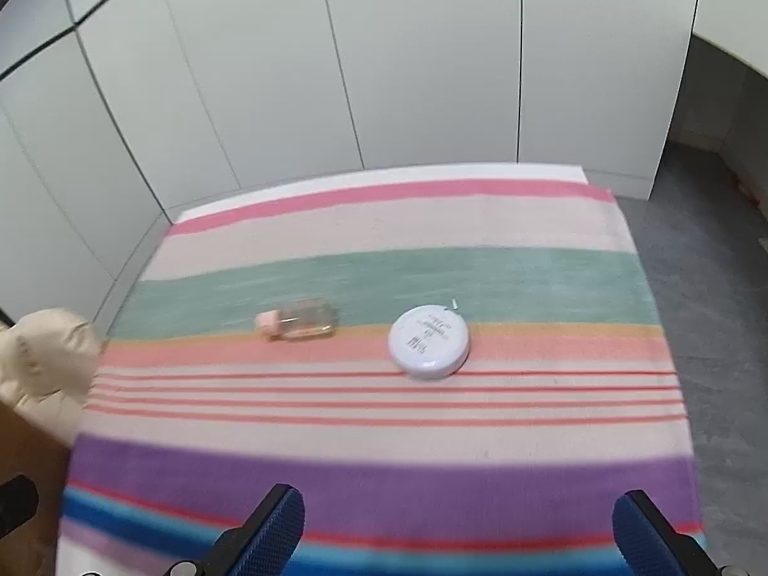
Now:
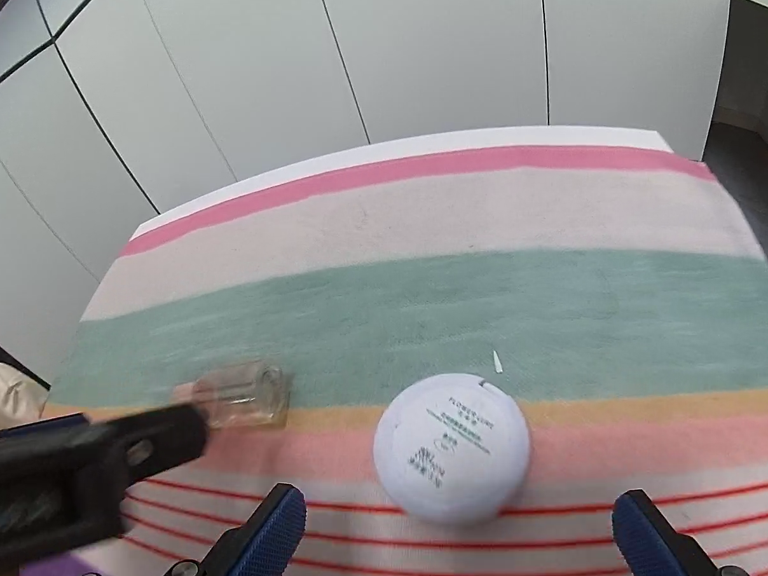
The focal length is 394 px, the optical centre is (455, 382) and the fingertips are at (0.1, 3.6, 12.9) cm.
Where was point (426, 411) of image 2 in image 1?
[416, 321]
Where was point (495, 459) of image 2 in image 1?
[451, 343]
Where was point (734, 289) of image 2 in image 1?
[606, 270]
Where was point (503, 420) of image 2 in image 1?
[456, 326]
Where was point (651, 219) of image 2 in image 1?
[557, 229]
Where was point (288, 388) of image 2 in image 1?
[335, 316]
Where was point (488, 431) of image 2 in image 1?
[448, 330]
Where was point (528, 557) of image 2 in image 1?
[466, 395]
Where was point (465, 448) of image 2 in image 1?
[436, 337]
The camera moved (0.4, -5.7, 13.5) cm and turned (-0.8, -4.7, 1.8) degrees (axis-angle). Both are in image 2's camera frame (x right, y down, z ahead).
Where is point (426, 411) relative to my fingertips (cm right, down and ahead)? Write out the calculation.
Same point in image 1: (416, 321)
Lens distortion: small
Without the rotation = (416, 321) rotated by (0.8, 4.7, -1.8) degrees = (446, 316)
Disparity in y = 316 - 411 = -95 px
Pixels from centre = 316 - 382 = -66 px
Depth = (focal length * move down - pixels from centre * move ahead) / disparity = (394 * (-5.7) - (-66) * 13.5) / (-95) = (-2245.8 - (-891)) / (-95) = -1354.8 / (-95) = 14.3 cm
Right of the camera = (x - centre x) * depth / focal length = (426 - 455) * 14.3 / 394 = -1.1 cm
Down from the camera = (y - centre y) * depth / focal length = (411 - 382) * 14.3 / 394 = 1.1 cm
Offset = (right, down, depth) - fingertips = (-1.1, 1.1, 14.3) - (0.1, 3.6, 12.9) = (-1.2, -2.5, 1.4) cm
Between the fingers? no
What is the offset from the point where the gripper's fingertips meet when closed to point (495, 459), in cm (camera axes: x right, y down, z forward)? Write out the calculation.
Same point in image 1: (451, 343)
Lens distortion: small
Without the rotation = (451, 343) rotated by (0.8, 4.7, -1.8) degrees = (482, 337)
Disparity in y = 337 - 459 = -122 px
Pixels from centre = 337 - 382 = -45 px
Depth = (focal length * move down - pixels from centre * move ahead) / disparity = (394 * (-5.7) - (-45) * 13.5) / (-122) = (-2245.8 - (-607.5)) / (-122) = -1638.3 / (-122) = 13.4 cm
Right of the camera = (x - centre x) * depth / focal length = (495 - 455) * 13.4 / 394 = 1.4 cm
Down from the camera = (y - centre y) * depth / focal length = (459 - 382) * 13.4 / 394 = 2.6 cm
Offset = (right, down, depth) - fingertips = (1.4, 2.6, 13.4) - (0.1, 3.6, 12.9) = (1.3, -1.0, 0.5) cm
Between the fingers? maybe
